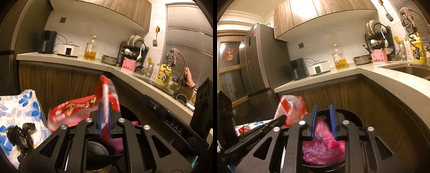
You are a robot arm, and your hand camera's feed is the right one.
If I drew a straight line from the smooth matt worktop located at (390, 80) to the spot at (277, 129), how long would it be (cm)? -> about 28.7 cm
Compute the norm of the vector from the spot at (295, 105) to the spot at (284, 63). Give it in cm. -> about 121.2 cm
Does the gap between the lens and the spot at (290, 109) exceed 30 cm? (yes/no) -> no
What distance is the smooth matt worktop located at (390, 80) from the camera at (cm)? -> about 18.8 cm
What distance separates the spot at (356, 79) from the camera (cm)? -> about 68.2 cm
